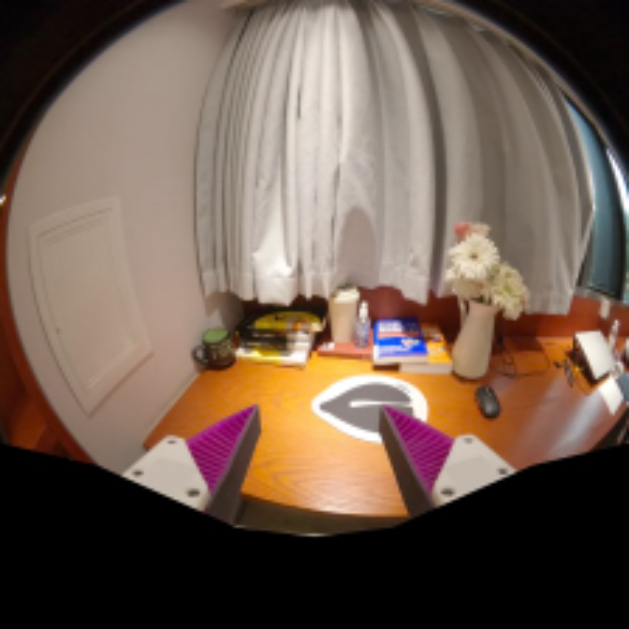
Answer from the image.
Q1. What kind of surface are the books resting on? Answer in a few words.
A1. A wooden desk

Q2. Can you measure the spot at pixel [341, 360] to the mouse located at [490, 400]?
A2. The distance is about 424 mm.

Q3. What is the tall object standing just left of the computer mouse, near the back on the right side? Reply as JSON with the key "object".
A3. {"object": "vase of flowers"}

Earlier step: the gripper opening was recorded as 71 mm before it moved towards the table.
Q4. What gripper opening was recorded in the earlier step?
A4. The recorded gripper opening was 71 mm.

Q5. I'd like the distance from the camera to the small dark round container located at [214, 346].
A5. About 625 mm.

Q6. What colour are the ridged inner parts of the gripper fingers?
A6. The ridged parts of the gripper fingers are purple.

